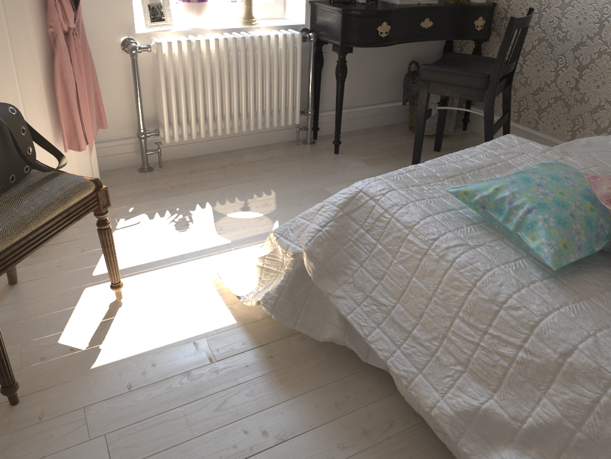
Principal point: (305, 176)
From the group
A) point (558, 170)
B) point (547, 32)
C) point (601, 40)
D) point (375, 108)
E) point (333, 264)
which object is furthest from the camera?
point (375, 108)

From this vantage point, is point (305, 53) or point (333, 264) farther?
point (305, 53)

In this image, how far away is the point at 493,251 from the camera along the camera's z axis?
4.04 feet

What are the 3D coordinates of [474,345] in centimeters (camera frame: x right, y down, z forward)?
(37, 37, 114)

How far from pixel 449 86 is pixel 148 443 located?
2.03 metres

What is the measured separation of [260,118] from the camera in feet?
9.60

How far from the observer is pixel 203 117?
2.76m

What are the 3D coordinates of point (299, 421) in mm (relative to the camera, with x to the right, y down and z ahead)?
(-15, 643, 1383)

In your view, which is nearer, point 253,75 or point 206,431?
point 206,431

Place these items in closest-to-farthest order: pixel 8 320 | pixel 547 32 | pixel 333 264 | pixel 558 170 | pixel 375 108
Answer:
pixel 558 170
pixel 333 264
pixel 8 320
pixel 547 32
pixel 375 108

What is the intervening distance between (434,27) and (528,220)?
204 cm

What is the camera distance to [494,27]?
323 cm

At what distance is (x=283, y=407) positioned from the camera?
4.67 ft

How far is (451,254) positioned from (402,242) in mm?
157

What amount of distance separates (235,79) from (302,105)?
1.90 ft

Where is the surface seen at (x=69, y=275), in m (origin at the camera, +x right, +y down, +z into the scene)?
(-0.87, 0.36, 1.93)

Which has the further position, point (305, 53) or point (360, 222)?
point (305, 53)

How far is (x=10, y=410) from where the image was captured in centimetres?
139

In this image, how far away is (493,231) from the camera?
1.31 meters

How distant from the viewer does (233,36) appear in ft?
8.85

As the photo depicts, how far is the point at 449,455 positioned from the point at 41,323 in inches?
50.7

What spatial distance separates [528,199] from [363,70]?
2.23 metres

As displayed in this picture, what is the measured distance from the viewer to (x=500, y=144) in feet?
5.85
